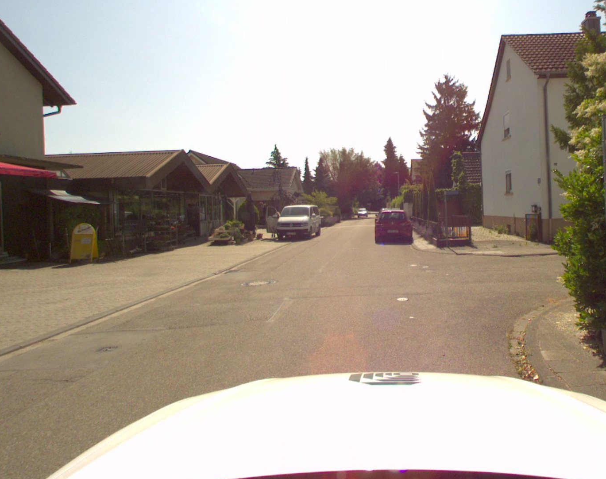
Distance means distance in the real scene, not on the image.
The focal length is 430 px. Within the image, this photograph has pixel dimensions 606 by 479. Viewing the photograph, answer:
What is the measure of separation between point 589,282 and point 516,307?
203 cm

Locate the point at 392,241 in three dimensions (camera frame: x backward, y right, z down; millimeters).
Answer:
(-19817, 4332, 93)

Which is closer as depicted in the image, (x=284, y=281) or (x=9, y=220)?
(x=284, y=281)

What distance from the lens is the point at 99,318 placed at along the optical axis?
7.72 meters

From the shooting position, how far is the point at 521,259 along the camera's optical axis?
11.3m

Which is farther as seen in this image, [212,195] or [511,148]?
[212,195]

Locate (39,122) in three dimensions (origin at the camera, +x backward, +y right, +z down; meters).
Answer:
(-18.24, -9.79, -4.50)

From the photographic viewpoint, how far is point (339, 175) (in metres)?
65.6

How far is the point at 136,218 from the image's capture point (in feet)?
70.4

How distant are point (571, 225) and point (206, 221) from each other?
25.7 m

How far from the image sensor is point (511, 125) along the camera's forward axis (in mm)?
18205

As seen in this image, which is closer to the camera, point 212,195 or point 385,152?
point 212,195

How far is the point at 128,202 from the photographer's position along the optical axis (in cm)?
2521

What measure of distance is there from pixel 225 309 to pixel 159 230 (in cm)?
1408

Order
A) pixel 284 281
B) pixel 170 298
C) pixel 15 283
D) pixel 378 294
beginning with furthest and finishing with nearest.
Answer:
1. pixel 15 283
2. pixel 284 281
3. pixel 170 298
4. pixel 378 294

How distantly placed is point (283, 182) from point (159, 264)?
2669 centimetres

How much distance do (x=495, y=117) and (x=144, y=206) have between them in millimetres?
18203

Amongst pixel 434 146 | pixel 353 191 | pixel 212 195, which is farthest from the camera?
pixel 353 191

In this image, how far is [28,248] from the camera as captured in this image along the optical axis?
58.3 feet

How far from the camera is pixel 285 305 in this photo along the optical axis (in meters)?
7.38

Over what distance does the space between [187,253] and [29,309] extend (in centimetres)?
991

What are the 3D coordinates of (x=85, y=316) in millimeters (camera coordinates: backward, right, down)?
(-7986, -3481, 1227)

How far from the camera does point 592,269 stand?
13.3 ft
